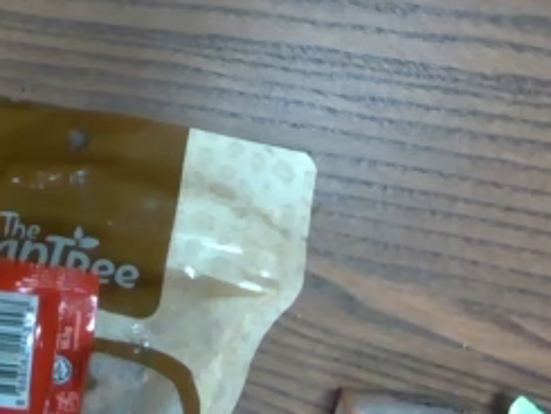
What distance is point (120, 374) from the camera at?
a: 21.5 centimeters
b: 43.2 centimeters
a: 21.5 centimeters
How far is point (169, 70) from me, looking through this camera?
a: 50.1 centimeters
b: 24.0 centimeters
c: 11.5 centimeters
b: 24.0 centimeters
Need depth of point (111, 88) from the camera.
a: 23.8 centimeters
b: 16.9 centimeters
a: 23.8 centimeters
Please give distance of point (262, 147) from point (120, 374).
a: 8.5 centimeters
b: 13.2 centimeters
a: 8.5 centimeters
how far away is point (228, 196) from the camera in this shot
a: 23.5 centimeters
b: 63.6 centimeters
c: 14.3 centimeters
d: 38.6 centimeters
a: 23.5 centimeters
Is point (520, 311) less than 12 centimeters from the camera?
a: No
b: Yes
a: No
